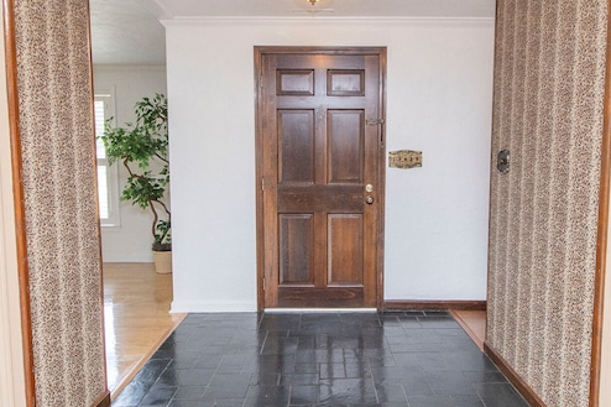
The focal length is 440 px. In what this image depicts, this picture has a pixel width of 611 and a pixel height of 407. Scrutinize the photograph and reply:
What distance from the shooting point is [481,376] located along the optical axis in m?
2.46

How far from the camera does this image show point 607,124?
1.53 metres

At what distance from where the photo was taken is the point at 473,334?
120 inches

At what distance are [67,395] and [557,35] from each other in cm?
260

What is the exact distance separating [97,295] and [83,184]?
20.9 inches

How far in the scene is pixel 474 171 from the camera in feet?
11.4

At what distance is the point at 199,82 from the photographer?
351 centimetres

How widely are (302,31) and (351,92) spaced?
605mm

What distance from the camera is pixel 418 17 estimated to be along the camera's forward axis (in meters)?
3.31

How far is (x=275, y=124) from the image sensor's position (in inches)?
138

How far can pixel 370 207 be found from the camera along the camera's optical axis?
353 cm

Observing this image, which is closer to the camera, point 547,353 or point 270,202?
point 547,353

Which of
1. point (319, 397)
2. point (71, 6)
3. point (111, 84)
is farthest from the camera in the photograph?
point (111, 84)

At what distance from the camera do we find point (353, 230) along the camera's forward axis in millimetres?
3560

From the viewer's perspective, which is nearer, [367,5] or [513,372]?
[513,372]

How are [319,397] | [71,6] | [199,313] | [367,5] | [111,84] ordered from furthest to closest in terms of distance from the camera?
[111,84] → [199,313] → [367,5] → [319,397] → [71,6]

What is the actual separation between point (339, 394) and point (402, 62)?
7.99 feet

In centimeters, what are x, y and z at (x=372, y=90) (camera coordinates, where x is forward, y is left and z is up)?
(344, -54, 89)

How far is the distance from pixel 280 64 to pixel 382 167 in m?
1.14

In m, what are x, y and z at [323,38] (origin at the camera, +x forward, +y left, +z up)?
(3.41, -0.14, 1.28)

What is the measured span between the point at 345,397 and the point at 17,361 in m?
1.44

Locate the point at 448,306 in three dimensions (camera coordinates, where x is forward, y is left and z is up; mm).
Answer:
(3570, -1176, -841)
